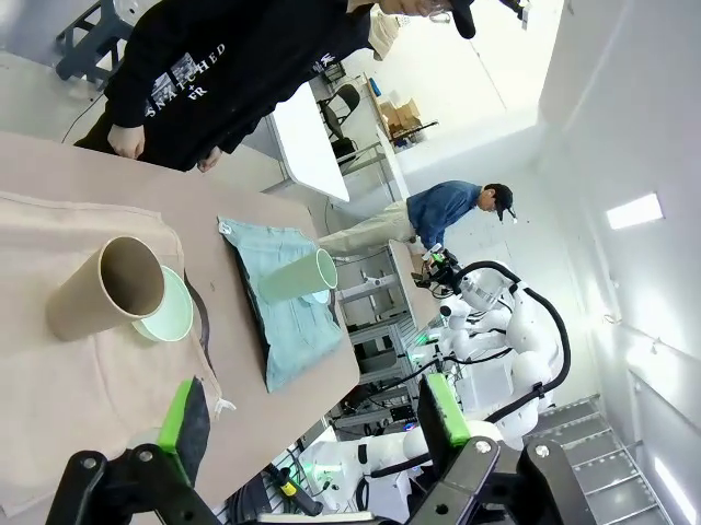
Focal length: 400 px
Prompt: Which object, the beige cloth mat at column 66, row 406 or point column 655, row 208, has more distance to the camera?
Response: point column 655, row 208

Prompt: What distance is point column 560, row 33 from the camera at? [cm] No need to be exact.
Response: It's about 222 cm away.

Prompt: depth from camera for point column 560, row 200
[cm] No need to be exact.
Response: Somewhere near 431 cm.

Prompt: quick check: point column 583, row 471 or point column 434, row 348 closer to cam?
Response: Pretty sure it's point column 434, row 348.

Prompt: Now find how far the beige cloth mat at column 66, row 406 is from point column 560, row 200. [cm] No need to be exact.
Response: Estimated: 505 cm.

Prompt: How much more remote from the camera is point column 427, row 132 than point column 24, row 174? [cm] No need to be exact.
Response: That's about 390 cm.

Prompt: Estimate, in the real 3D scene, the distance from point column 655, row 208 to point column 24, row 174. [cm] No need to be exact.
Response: I'd say 293 cm.

